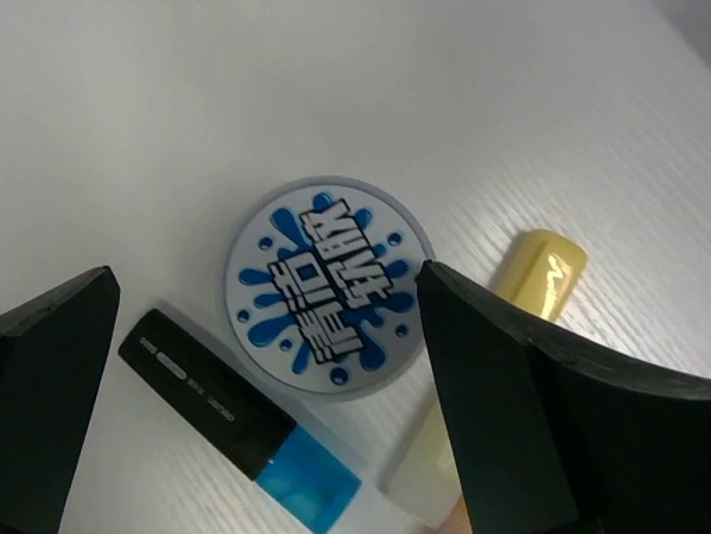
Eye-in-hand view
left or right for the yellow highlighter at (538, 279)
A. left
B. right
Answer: B
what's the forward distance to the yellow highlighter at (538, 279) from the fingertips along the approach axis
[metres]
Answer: 0.027 m
